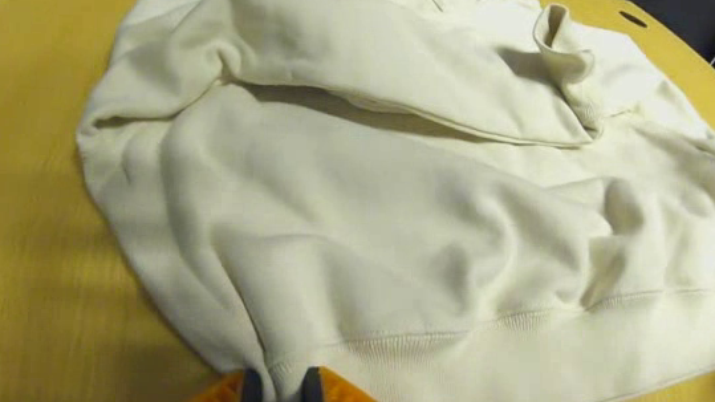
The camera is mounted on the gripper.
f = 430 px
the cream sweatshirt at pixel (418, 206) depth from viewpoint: 0.18 meters
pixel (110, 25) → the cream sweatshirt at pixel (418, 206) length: 0.31 meters
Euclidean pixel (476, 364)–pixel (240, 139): 0.15 meters
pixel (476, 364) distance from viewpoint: 0.14 meters
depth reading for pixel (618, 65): 0.32 meters
